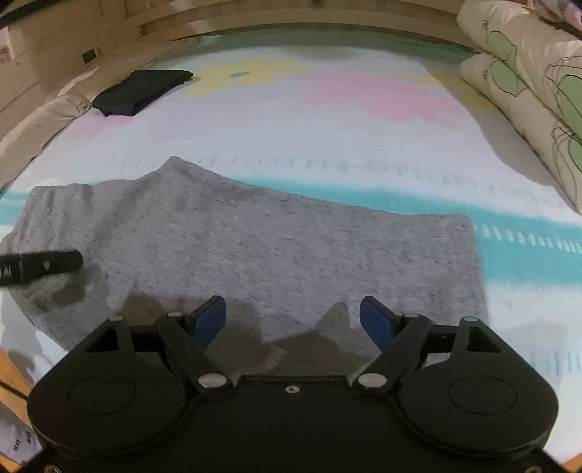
**Give me the direct distance from the surface at (283, 188) to the bed @ (363, 120). Report lengths in mm.**
192

**Order the surface at (291, 310) and the bed @ (363, 120) by distance to the camera: which is closest?**
surface at (291, 310)

**the depth at the surface at (199, 273) in mm?**
210

**What's the z-distance of the surface at (283, 188) from the camera in mm?**
282

**Give an estimate of the distance between the surface at (199, 273) and the surface at (512, 379). Report lengths in mm.**
212

